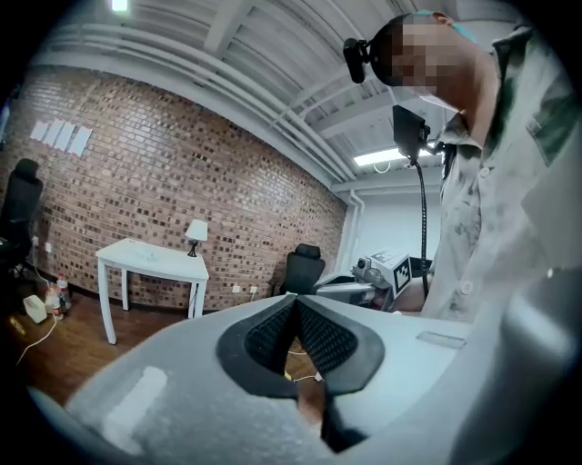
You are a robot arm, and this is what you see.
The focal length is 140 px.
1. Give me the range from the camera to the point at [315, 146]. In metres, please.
1.719 metres.
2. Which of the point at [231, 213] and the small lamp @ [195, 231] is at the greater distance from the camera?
The point at [231, 213].
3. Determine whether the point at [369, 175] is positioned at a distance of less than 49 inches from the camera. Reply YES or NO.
NO.
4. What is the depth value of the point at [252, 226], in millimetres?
1676 millimetres.
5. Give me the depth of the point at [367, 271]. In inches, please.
9.6 inches.
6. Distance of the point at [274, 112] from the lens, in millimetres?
1260 millimetres.
